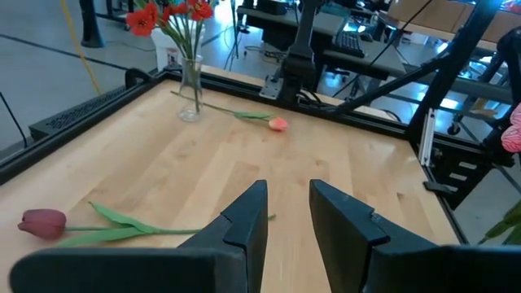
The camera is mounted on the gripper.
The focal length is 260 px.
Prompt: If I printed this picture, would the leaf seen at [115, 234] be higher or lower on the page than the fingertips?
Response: Lower.

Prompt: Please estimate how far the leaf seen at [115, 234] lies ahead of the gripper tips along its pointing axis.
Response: 0.191 metres.

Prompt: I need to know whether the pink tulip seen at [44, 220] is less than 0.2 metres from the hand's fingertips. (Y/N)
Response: N.

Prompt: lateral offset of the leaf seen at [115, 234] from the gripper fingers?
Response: Left by 0.207 metres.

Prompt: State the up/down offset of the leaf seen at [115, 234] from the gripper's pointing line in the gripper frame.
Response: Down by 0.171 metres.

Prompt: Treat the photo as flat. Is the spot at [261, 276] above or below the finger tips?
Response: Below.

